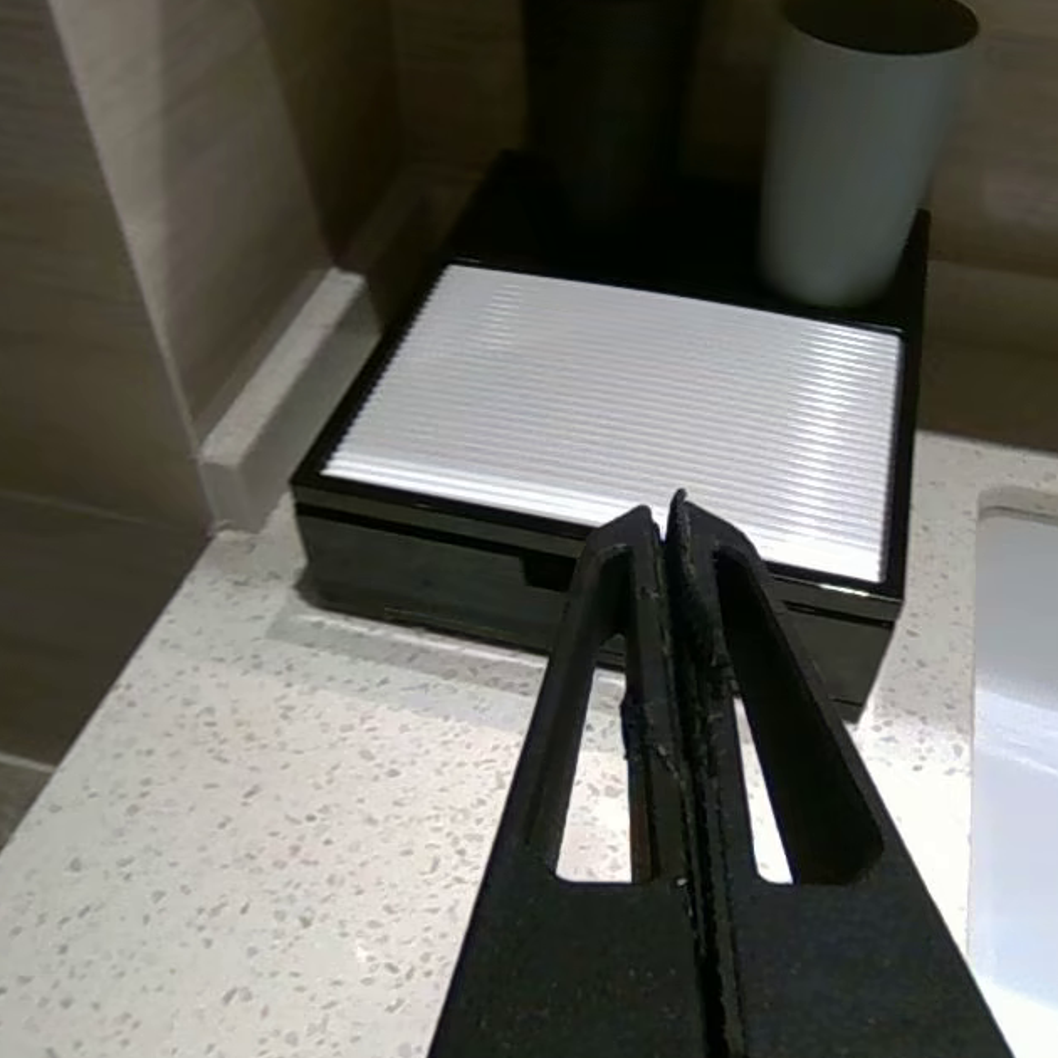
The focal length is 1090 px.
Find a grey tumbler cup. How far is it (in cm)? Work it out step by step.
Pixel: (837, 163)
Edges: (767, 133), (938, 153)
Span in pixels = sqrt((938 - 767)^2 + (153 - 133)^2) = 172 px
Real span ≈ 6.5 cm
Depth = focal length * real span / span in pixels = 1090 * 6.5 / 172 = 41.2 cm
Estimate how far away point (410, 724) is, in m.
0.398
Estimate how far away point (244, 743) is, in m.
0.391
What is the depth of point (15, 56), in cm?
31.6
